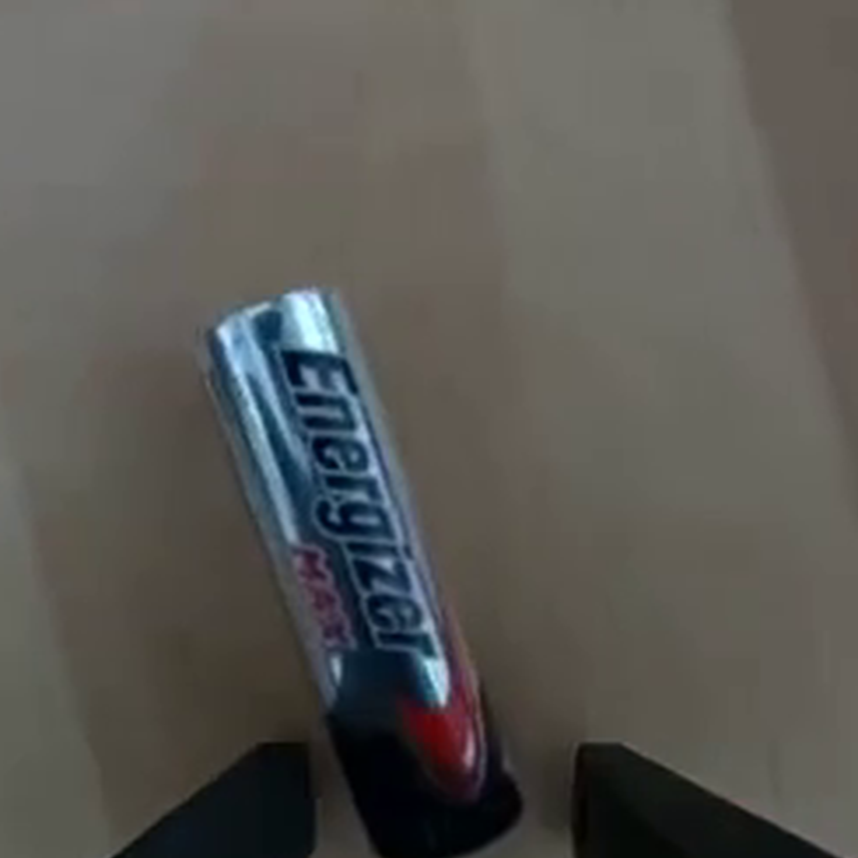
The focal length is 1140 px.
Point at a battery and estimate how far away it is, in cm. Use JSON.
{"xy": [285, 362], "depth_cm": 8.9}
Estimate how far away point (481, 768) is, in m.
0.098
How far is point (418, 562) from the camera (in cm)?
9.3
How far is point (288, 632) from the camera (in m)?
0.104
